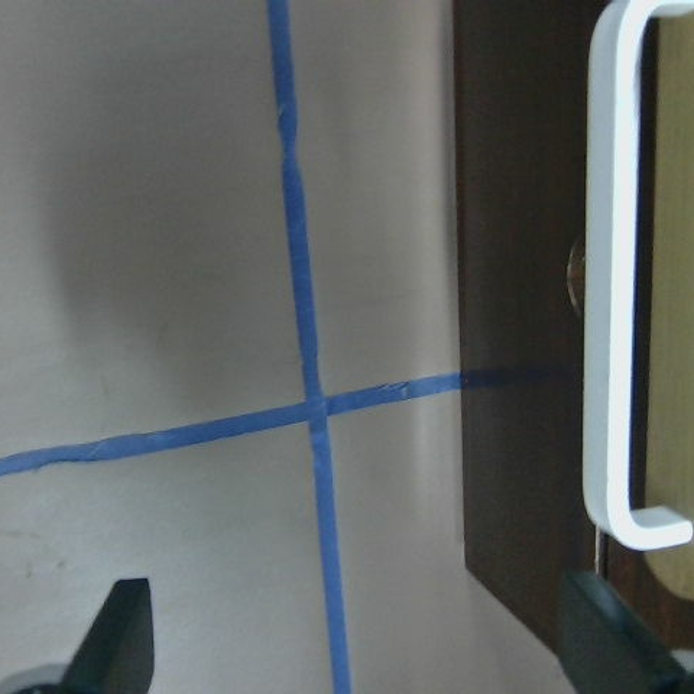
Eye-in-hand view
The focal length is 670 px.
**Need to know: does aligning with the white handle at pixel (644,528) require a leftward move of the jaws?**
No.

